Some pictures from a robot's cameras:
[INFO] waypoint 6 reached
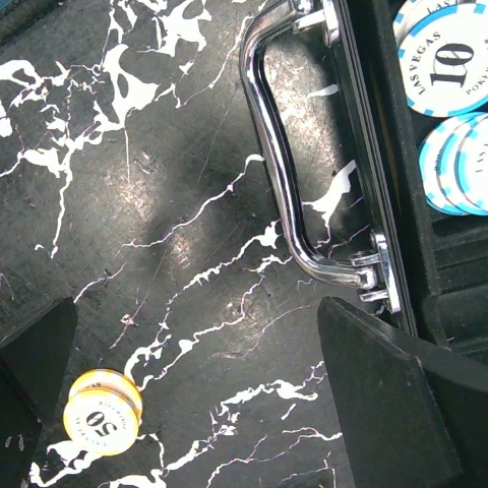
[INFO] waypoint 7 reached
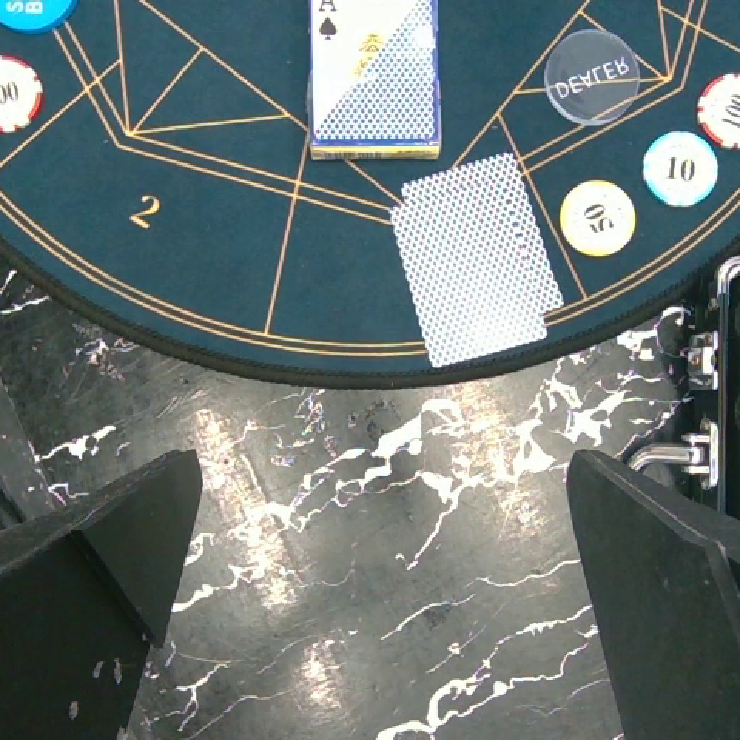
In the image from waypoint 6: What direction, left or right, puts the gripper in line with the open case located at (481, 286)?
Right.
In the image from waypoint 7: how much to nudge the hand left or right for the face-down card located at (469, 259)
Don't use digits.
Two inches to the right.
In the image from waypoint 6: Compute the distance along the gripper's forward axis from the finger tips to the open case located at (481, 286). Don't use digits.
One inch.
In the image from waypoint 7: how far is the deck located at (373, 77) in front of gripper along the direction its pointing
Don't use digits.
Ten inches.
